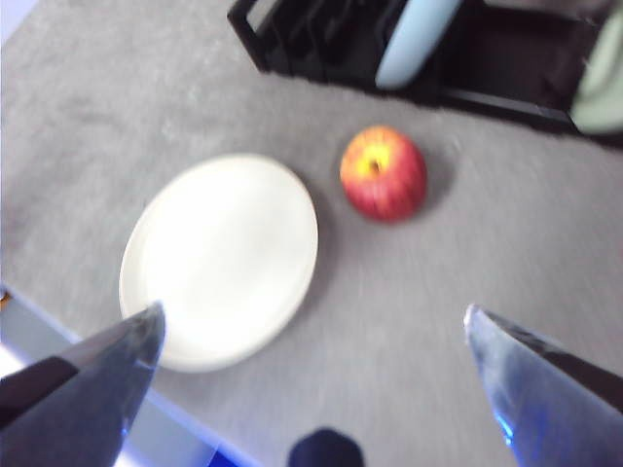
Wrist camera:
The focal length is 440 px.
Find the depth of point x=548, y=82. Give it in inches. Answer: Approximately 14.9 inches
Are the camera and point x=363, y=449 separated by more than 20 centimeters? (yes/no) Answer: Yes
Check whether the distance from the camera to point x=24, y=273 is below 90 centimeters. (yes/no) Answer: Yes
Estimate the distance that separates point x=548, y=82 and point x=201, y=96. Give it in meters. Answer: Approximately 0.374 meters
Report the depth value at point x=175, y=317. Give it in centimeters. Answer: Approximately 41.3 centimeters
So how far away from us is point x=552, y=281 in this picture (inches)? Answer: Approximately 12.9 inches
